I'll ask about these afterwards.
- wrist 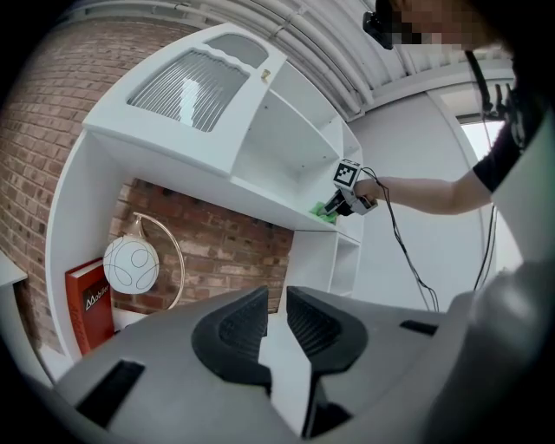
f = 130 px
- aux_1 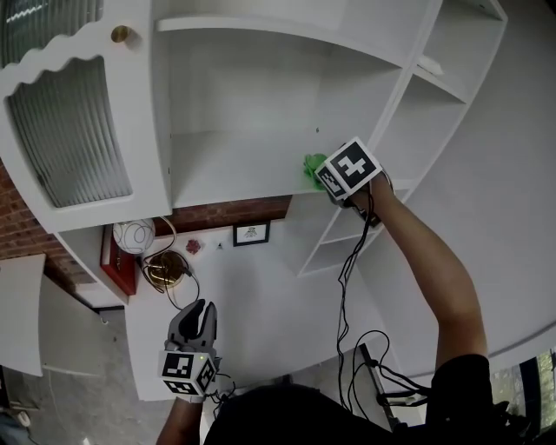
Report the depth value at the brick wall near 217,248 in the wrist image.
49.7 centimeters.
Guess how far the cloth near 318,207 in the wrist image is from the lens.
42.4 centimeters.
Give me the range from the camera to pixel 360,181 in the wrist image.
32.2 centimeters.
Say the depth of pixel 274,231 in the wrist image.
66.3 centimeters.
